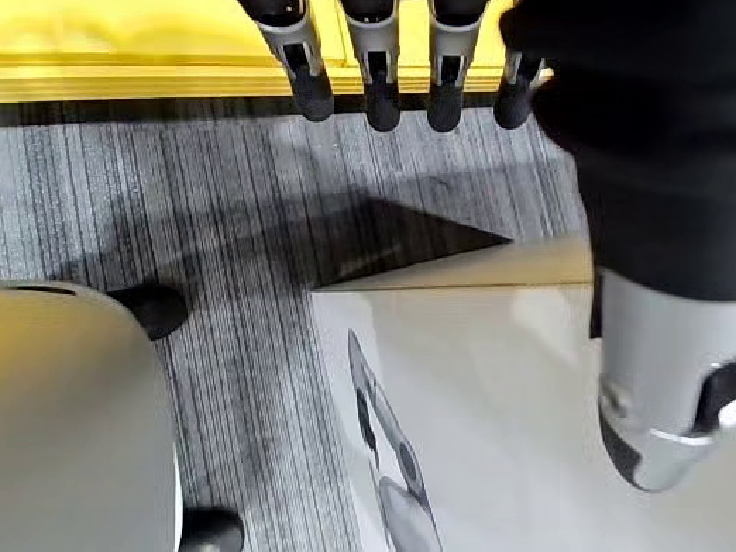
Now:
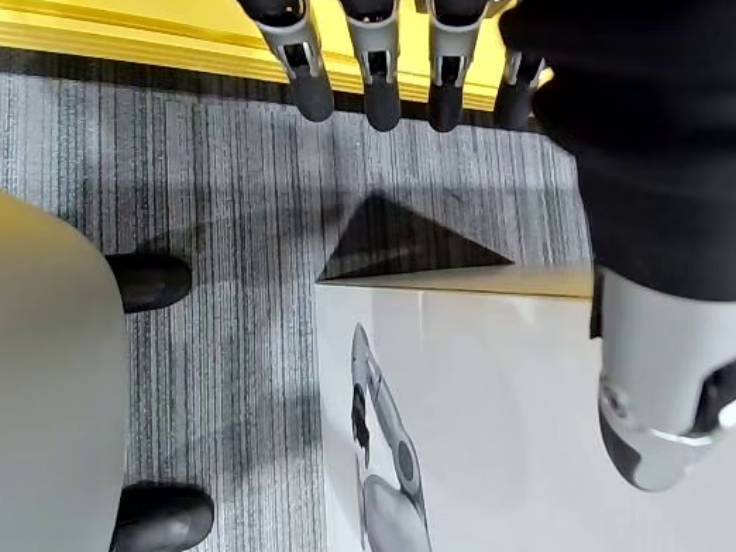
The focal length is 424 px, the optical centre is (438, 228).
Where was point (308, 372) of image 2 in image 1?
[317, 380]
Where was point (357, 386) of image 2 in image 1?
[358, 391]
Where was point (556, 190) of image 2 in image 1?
[547, 160]
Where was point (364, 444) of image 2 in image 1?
[373, 447]
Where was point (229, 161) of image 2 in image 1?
[205, 182]
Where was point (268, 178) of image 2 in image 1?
[248, 193]
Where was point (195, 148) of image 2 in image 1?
[169, 175]
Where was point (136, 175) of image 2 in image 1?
[113, 211]
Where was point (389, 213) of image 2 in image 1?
[377, 210]
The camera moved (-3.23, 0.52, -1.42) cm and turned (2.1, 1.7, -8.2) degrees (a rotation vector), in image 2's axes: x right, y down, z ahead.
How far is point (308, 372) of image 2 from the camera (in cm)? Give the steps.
Match in image 1: (317, 380)
Lens distortion: small
Corrected for the turn = (317, 380) rotated by (-2.1, -1.7, 8.2) degrees = (279, 379)
Parallax in x = 279 - 308 = -29 px
Pixels from centre = 279 - 438 = -159 px
Depth = (focal length * move right - pixels from centre * move ahead) / parallax = (424 * (-3.23) - (-159) * (-1.42)) / (-29) = (-1369.52 - 225.78) / (-29) = -1595.3 / (-29) = 55.0 cm
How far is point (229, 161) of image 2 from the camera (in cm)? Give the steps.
Match in image 1: (205, 182)
Lens distortion: small
Corrected for the turn = (205, 182) rotated by (-2.1, -1.7, 8.2) degrees = (198, 163)
Parallax in x = 198 - 229 = -31 px
Pixels from centre = 198 - 438 = -240 px
Depth = (focal length * move right - pixels from centre * move ahead) / parallax = (424 * (-3.23) - (-240) * (-1.42)) / (-31) = (-1369.52 - 340.8) / (-31) = -1710.32 / (-31) = 55.2 cm
